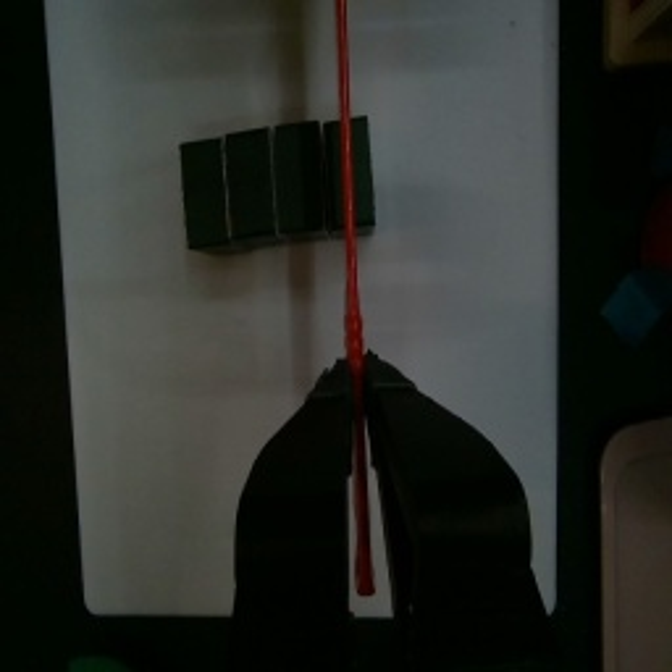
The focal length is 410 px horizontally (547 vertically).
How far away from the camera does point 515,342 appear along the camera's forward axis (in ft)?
0.71

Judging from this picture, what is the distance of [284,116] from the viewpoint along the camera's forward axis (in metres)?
0.21

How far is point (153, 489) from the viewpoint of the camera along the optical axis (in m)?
0.23

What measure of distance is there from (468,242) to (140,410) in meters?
0.19

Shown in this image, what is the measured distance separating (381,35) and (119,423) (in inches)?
8.33

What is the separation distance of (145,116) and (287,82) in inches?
3.03

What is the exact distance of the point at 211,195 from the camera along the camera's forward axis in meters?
0.18

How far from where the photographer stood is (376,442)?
10.6 centimetres

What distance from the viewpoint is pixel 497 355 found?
21.7cm

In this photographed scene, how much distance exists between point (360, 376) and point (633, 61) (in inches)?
7.08

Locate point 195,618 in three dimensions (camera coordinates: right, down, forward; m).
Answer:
(-0.084, 0.123, 0.238)

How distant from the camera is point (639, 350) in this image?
212 millimetres

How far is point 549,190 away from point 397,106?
0.08 m

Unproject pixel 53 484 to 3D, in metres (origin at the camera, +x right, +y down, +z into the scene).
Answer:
(-0.165, 0.064, 0.236)

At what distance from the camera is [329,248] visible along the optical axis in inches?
8.53

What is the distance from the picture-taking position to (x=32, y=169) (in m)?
0.22

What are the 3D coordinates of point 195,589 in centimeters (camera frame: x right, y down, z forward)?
(-8.3, 11.0, 23.6)

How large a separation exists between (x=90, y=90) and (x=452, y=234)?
200 mm
